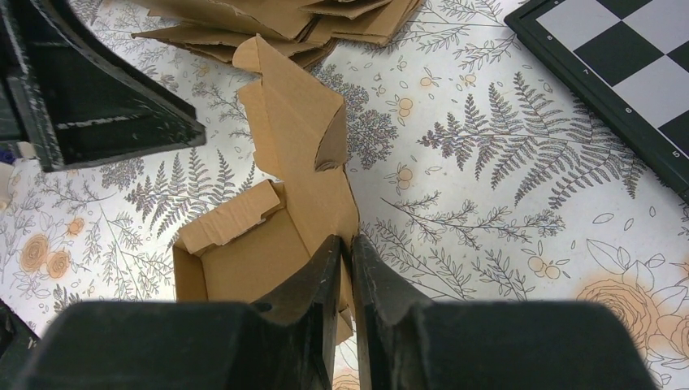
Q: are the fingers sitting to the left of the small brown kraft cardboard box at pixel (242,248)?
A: No
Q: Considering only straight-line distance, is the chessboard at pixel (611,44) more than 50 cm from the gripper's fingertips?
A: No
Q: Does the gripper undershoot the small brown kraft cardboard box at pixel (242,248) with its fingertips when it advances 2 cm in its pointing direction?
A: Yes
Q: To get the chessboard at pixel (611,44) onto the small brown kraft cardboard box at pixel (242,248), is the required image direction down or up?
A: down
